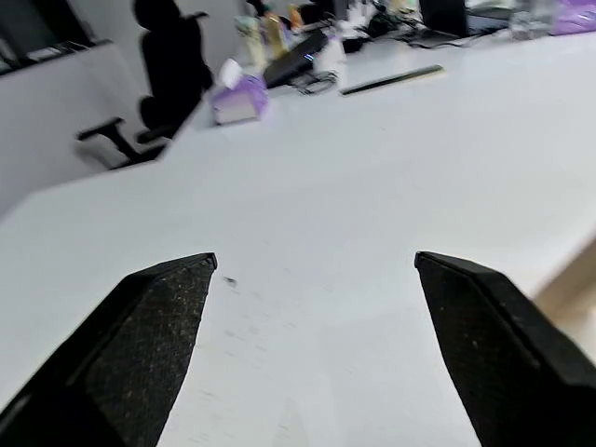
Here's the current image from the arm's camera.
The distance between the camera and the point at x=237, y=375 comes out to 20.6 cm.
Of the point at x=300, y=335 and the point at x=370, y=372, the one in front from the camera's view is the point at x=370, y=372.
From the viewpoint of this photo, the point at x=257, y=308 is 24.9 cm away.
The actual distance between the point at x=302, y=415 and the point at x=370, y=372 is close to 5.1 cm.
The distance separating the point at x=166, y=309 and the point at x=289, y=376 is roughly 15.0 cm.
